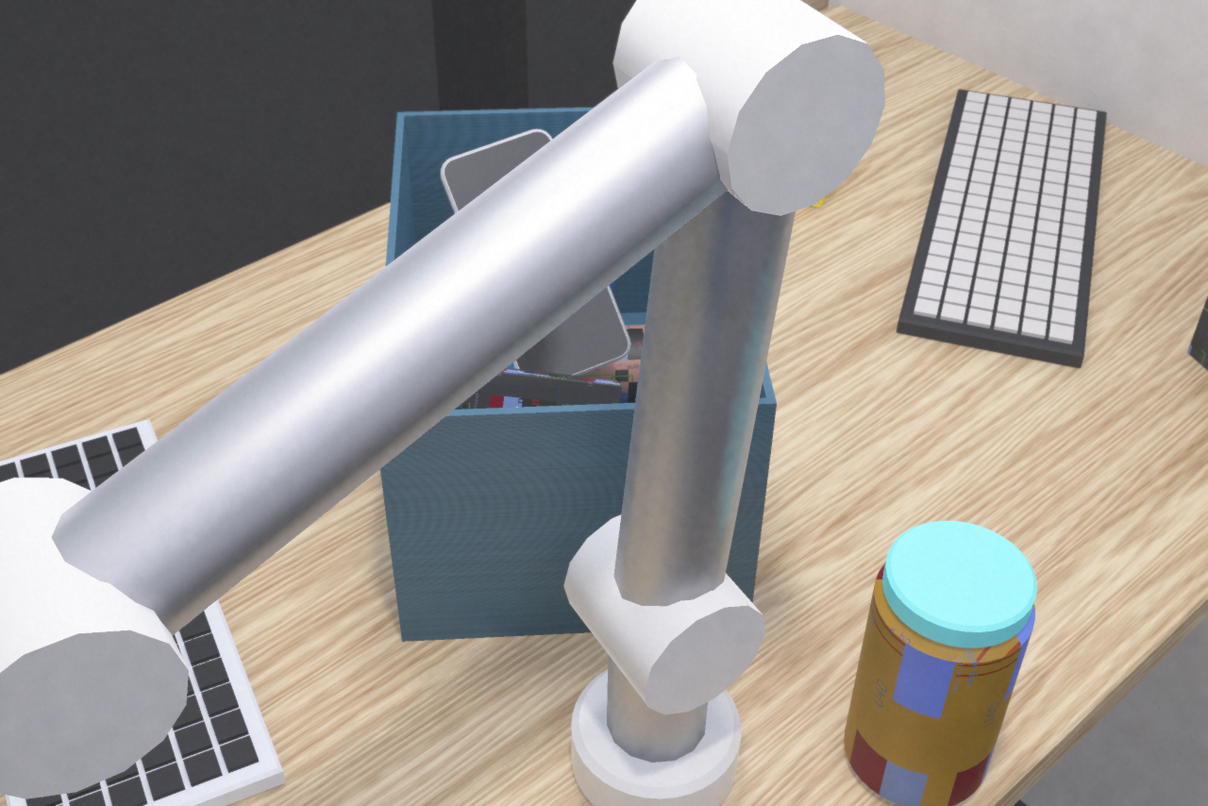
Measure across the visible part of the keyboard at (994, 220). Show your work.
Real size ≈ 12.9 cm
Endpoints: (927, 208), (1094, 240)
Size in the image = sqrt((1094 - 927)^2 + (240 - 208)^2) = 170 px
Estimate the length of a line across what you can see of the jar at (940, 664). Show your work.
Real size ≈ 7.2 cm
Endpoints: (862, 649), (1015, 680)
Size in the image = sqrt((1015 - 862)^2 + (680 - 649)^2) = 156 px
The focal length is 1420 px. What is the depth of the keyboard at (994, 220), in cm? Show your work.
Depth = focal length * real size / size in the image = 1420 * 12.9 / 170 = 107.8 cm
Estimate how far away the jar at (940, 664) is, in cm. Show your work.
Depth = focal length * real size / size in the image = 1420 * 7.2 / 156 = 65.5 cm
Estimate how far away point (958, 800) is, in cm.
72.4
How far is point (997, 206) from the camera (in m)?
1.13
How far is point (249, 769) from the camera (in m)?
0.73
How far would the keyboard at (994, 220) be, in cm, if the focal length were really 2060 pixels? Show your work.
Depth = focal length * real size / size in the image = 2060 * 12.9 / 170 = 156.3 cm
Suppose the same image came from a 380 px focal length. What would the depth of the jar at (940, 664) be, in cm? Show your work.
Depth = focal length * real size / size in the image = 380 * 7.2 / 156 = 17.5 cm
